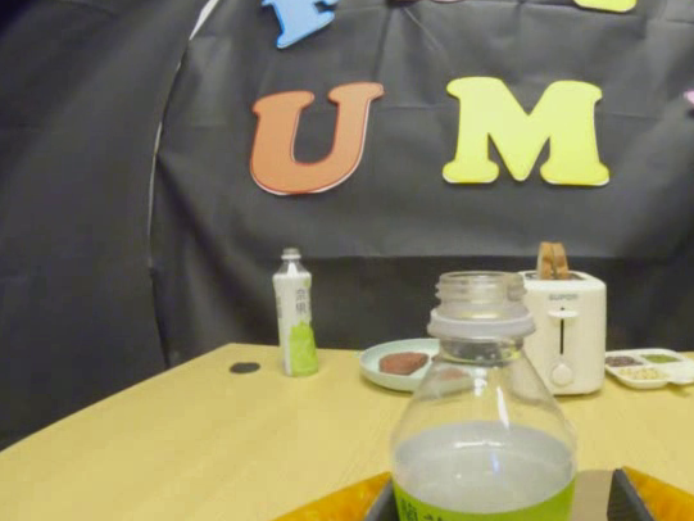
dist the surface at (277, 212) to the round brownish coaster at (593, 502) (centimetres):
84.0
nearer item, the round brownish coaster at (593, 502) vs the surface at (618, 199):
round brownish coaster at (593, 502)
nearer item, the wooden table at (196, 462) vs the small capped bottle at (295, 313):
wooden table
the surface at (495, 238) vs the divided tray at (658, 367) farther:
surface at (495, 238)
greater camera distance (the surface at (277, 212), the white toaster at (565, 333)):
surface at (277, 212)
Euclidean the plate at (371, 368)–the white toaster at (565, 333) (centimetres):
30.5
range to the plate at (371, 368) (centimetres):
62.1
